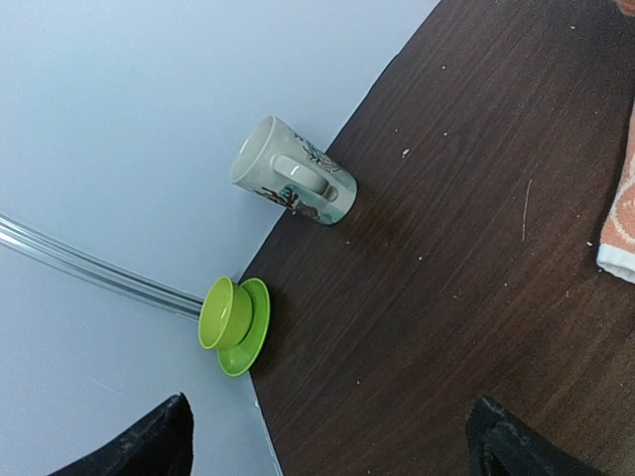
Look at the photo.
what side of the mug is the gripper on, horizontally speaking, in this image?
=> right
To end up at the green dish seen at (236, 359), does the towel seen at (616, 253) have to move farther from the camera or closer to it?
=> farther
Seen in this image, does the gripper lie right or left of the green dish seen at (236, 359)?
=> right
